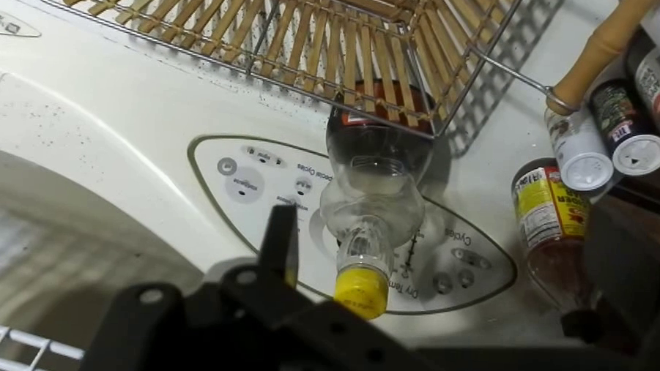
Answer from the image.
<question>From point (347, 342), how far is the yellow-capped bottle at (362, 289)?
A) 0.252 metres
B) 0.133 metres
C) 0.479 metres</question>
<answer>A)</answer>
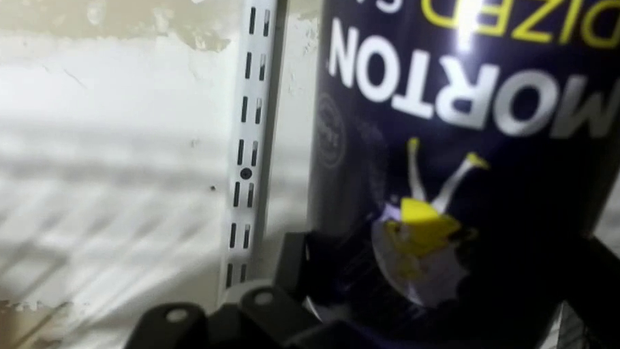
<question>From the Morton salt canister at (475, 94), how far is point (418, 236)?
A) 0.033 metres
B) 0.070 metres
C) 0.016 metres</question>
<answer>A)</answer>
